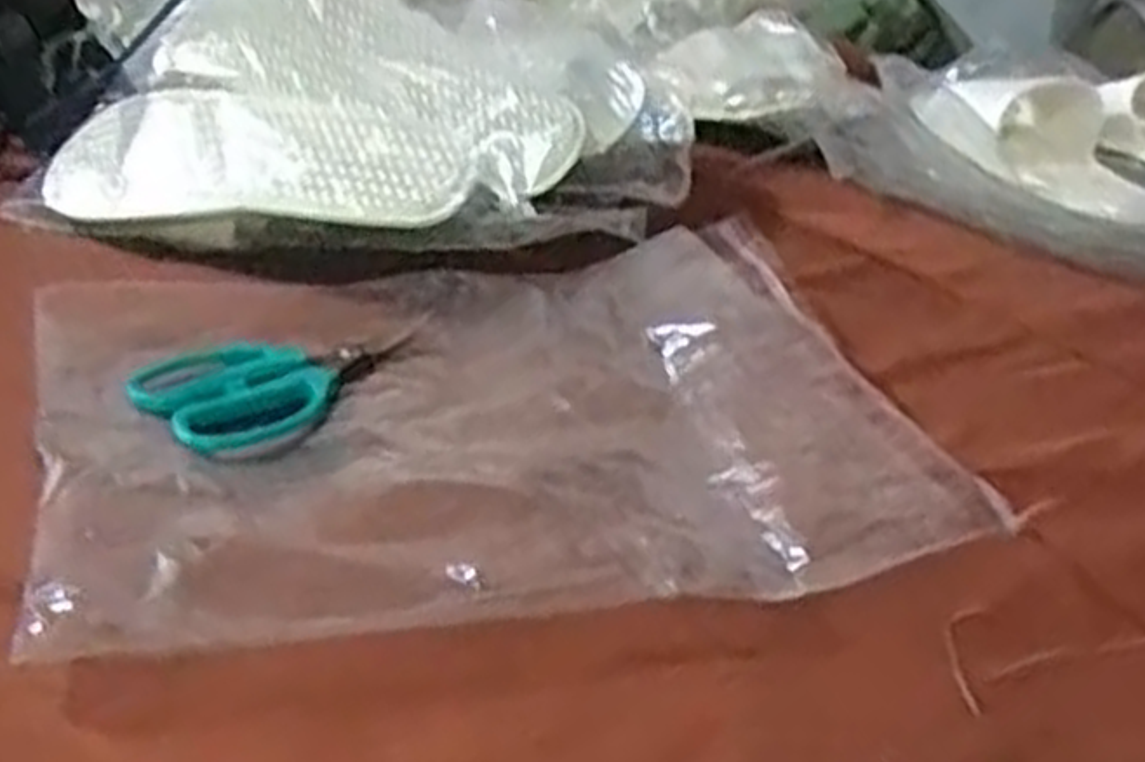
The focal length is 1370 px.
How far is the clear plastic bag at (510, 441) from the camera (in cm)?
59.9
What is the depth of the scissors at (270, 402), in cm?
63.6
